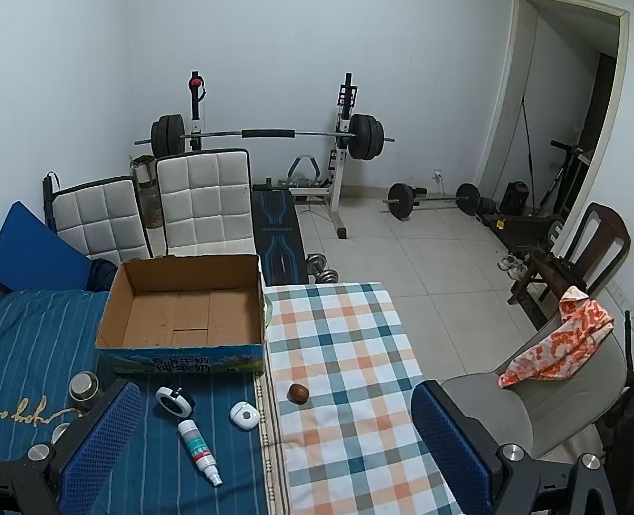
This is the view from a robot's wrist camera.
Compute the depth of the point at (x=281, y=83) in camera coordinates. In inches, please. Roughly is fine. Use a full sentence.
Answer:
In this image, the depth of the point at (x=281, y=83) is roughly 81 in.
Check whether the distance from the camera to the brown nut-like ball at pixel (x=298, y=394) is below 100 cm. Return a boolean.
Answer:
true
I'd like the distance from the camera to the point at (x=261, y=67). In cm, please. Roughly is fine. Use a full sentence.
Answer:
From the viewpoint of this photo, the point at (x=261, y=67) is 196 cm away.
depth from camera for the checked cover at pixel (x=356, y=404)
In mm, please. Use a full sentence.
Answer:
The z-distance from the camera to the checked cover at pixel (x=356, y=404) is 604 mm.
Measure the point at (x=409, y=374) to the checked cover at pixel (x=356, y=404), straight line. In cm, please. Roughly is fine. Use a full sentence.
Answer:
The estimated distance from the checked cover at pixel (x=356, y=404) to the point at (x=409, y=374) is 15 cm.
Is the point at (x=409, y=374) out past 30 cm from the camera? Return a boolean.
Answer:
true
